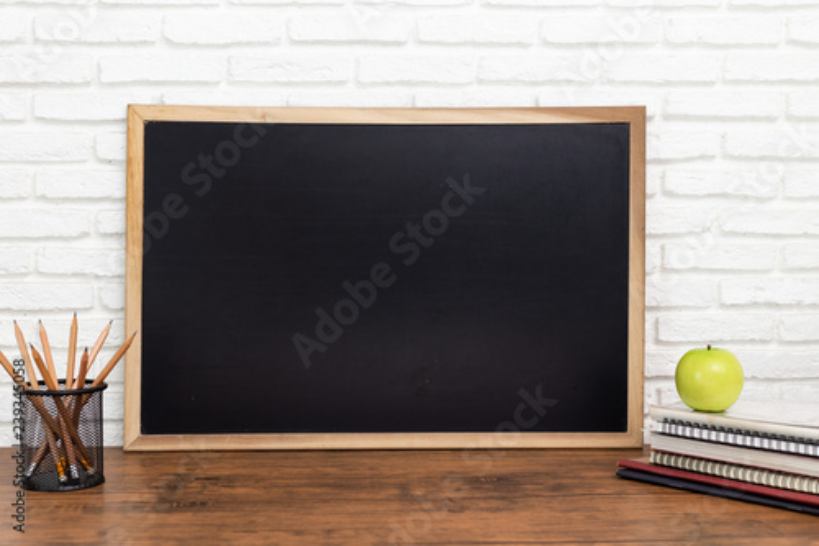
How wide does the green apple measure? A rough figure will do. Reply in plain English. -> Approximately 7 cm.
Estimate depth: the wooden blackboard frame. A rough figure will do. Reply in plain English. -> I'd estimate 133 cm.
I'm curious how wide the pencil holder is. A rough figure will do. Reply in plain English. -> Close to 8 cm.
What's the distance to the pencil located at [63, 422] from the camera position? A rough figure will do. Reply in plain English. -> Close to 116 cm.
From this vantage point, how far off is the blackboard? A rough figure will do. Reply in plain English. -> About 132 cm from the camera.
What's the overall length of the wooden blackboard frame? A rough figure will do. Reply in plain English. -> Estimated 59 cm.
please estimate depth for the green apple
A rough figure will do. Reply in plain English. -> The depth is 117 cm.
